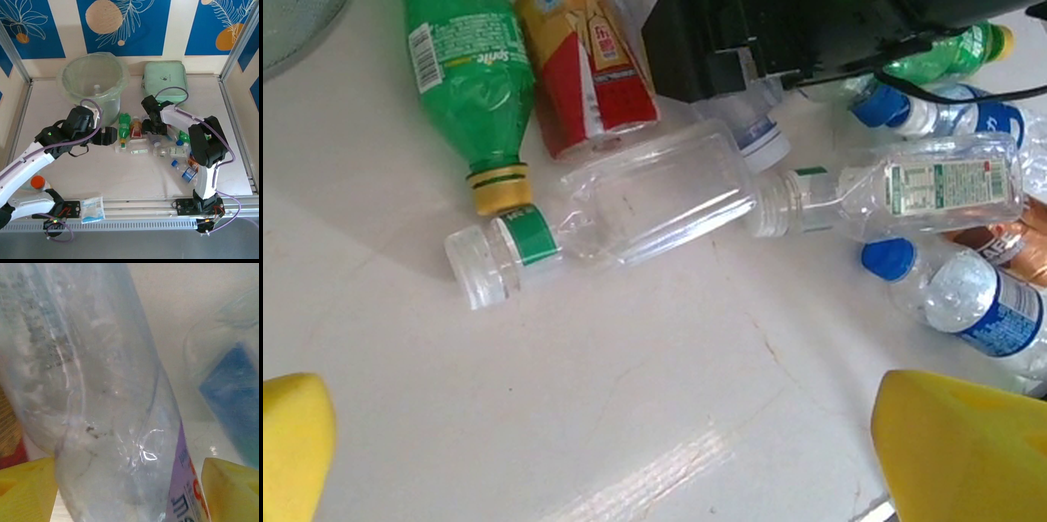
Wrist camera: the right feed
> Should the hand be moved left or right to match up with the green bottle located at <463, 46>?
From what I can see, left.
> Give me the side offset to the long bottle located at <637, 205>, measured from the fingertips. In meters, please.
It's 0.020 m to the right.
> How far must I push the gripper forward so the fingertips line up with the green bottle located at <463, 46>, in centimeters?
21.7 cm from the fingertips.
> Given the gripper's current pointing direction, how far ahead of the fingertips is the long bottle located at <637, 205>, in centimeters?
It's 20.5 cm.
